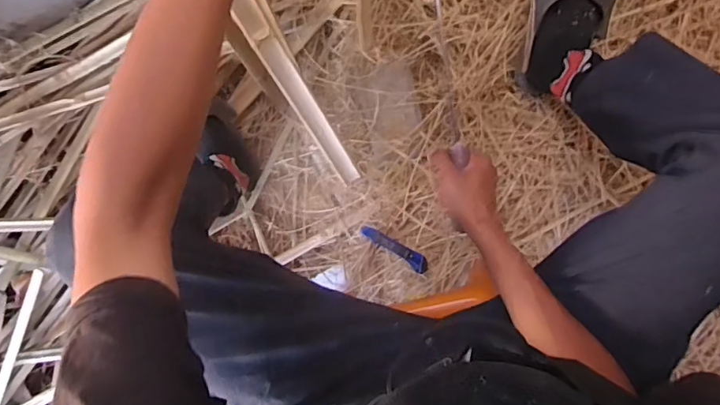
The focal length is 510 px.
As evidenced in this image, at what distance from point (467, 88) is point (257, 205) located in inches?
17.99

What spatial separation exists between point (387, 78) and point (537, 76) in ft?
0.870

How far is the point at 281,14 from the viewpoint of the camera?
3.133ft

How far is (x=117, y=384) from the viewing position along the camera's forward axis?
294 millimetres

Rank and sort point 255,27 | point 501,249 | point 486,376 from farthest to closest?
point 255,27, point 501,249, point 486,376

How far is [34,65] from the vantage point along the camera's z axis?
37.47 inches

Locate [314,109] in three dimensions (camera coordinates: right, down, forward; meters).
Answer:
(-0.072, -0.148, 0.824)

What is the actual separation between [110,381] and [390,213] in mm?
668

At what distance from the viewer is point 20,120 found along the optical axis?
3.205ft

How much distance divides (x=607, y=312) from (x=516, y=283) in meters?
0.101

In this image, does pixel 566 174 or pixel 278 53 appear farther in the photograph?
pixel 566 174

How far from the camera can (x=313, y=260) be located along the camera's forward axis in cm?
100.1

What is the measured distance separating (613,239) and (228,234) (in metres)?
0.717

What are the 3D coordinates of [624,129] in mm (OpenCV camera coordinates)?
(340, -94, 645)

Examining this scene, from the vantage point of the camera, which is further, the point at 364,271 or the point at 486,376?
the point at 364,271

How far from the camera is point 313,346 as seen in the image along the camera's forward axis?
1.919 feet

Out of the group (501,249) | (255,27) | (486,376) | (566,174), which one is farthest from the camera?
(566,174)

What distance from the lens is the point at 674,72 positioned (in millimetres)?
599

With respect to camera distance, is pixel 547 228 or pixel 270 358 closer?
pixel 270 358

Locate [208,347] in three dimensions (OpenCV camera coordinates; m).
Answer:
(-0.153, 0.148, 0.530)

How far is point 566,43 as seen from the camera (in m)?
0.826

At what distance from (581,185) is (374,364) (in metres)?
0.527

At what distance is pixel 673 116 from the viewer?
57.2cm
